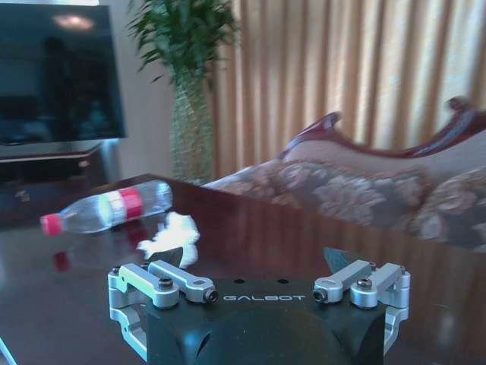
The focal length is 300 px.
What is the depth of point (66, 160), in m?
2.183
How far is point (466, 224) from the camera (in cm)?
110.7
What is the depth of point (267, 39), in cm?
234.3
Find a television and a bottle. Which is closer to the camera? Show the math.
Television: at (59, 90), depth ~ 214.6 cm
Bottle: at (95, 213), depth ~ 48.3 cm
Compare the depths: 48.3 < 214.6
Closer: bottle
